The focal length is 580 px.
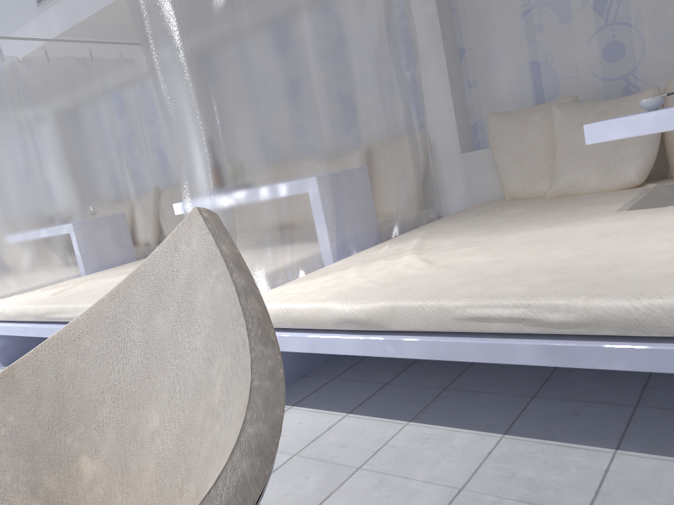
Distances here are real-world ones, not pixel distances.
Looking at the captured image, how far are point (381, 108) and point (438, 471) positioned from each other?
204cm

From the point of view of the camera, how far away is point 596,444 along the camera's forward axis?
1.42 m

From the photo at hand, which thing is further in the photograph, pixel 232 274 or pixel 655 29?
pixel 655 29

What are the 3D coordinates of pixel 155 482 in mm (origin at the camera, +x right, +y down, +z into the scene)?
(-276, 350, 888)

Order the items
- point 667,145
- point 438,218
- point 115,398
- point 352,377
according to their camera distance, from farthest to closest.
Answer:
point 438,218, point 667,145, point 352,377, point 115,398

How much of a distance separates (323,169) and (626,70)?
1759mm

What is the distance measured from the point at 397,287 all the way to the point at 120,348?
849 mm

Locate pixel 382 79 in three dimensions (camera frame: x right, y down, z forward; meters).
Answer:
(0.23, -0.89, 3.01)

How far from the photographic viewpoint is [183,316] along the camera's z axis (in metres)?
0.97

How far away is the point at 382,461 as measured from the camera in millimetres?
1540

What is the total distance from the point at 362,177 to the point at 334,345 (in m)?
1.29

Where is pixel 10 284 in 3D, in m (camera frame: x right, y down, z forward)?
(-2.02, 0.20, 3.61)

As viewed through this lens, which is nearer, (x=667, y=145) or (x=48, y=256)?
(x=667, y=145)

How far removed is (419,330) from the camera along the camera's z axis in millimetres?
1527

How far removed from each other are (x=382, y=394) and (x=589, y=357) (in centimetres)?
85

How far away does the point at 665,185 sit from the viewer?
8.57 ft

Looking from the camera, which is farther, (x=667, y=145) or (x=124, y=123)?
(x=124, y=123)

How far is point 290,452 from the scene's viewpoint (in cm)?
169

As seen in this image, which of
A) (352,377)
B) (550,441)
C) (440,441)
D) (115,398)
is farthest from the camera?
(352,377)

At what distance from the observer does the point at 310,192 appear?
2504 mm

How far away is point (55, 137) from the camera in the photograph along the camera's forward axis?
3869 millimetres

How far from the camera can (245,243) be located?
2.21 metres

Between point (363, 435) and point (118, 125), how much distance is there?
3.40m
